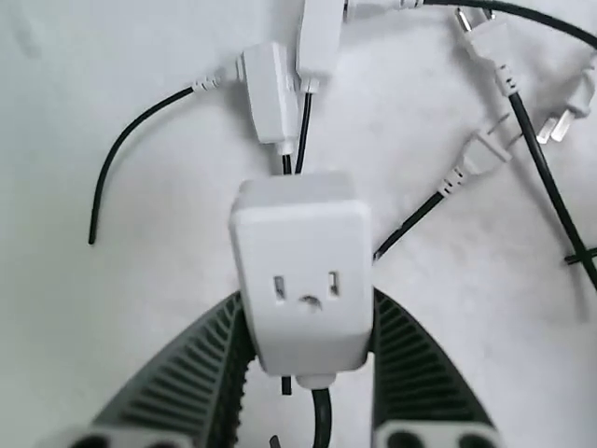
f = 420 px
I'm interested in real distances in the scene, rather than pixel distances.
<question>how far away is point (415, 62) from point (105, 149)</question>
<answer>7.5 inches</answer>
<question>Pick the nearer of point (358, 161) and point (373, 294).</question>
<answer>point (373, 294)</answer>
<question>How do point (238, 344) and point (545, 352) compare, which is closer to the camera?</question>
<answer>point (238, 344)</answer>
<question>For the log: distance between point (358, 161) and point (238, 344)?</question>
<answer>6.3 inches</answer>
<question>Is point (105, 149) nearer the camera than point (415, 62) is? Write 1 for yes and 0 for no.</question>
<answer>0</answer>
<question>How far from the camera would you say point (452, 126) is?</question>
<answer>9.1 inches</answer>
